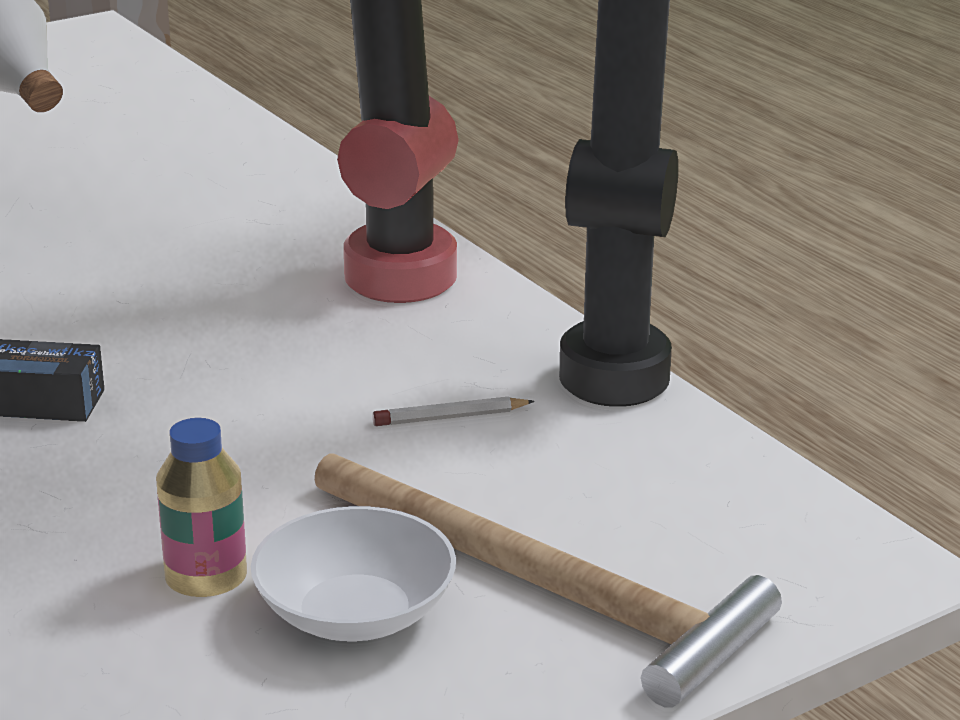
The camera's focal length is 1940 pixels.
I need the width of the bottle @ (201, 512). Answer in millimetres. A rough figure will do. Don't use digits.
Forty-nine millimetres.
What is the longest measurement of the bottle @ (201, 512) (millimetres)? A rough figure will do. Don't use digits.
One hundred ten millimetres.
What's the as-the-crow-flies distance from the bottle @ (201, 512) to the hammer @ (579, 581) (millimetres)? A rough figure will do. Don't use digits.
Two hundred twenty-seven millimetres.
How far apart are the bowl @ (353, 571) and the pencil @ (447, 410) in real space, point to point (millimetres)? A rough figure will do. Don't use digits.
Two hundred millimetres.
